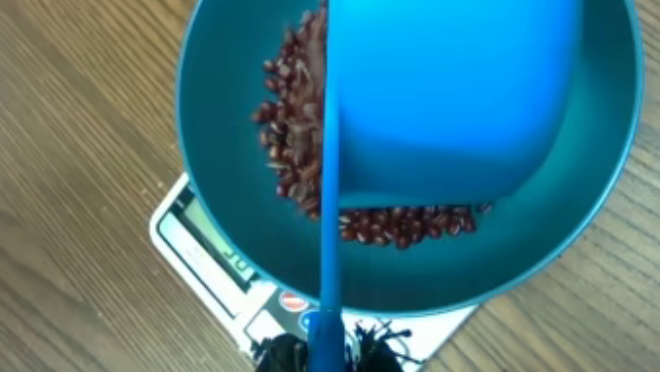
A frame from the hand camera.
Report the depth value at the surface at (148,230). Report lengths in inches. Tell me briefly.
Its depth is about 14.2 in.
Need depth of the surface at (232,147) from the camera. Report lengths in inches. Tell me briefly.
I'd say 10.5 in.
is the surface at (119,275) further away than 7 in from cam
Yep
